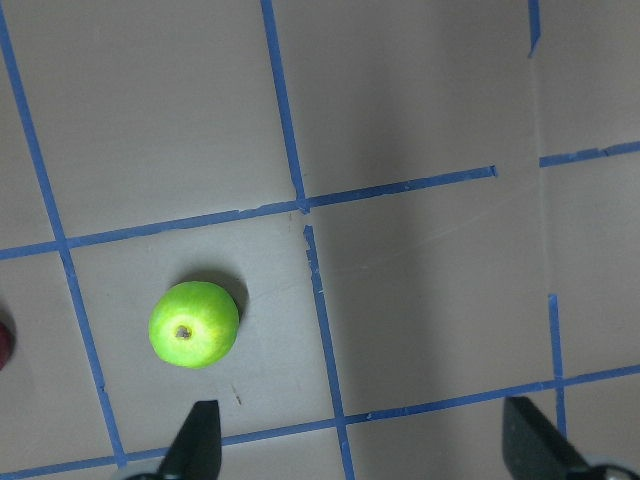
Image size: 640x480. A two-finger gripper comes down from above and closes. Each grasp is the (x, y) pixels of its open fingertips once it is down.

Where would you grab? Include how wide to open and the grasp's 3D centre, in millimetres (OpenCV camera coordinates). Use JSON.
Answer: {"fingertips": [[154, 295], [238, 345]], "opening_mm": 90, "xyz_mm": [-117, 74, 433]}

